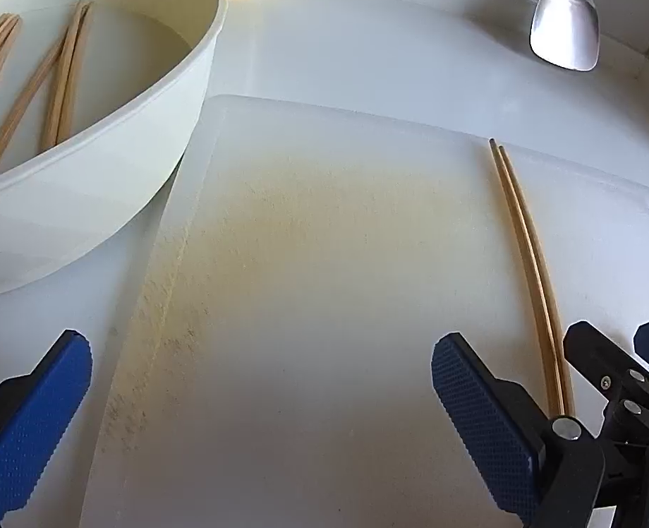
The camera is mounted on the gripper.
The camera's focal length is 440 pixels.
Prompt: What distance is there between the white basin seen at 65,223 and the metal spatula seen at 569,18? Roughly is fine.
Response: 477 mm.

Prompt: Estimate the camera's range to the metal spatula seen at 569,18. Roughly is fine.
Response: 347 mm.

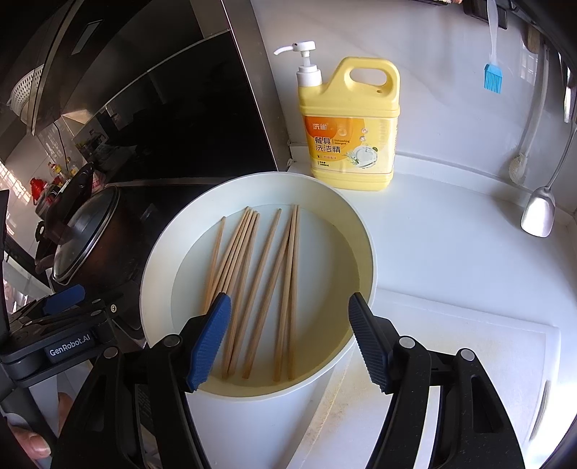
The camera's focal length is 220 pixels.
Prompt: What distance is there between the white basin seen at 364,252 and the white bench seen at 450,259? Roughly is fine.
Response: 151 mm.

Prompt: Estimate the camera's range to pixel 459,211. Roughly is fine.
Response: 294 mm.

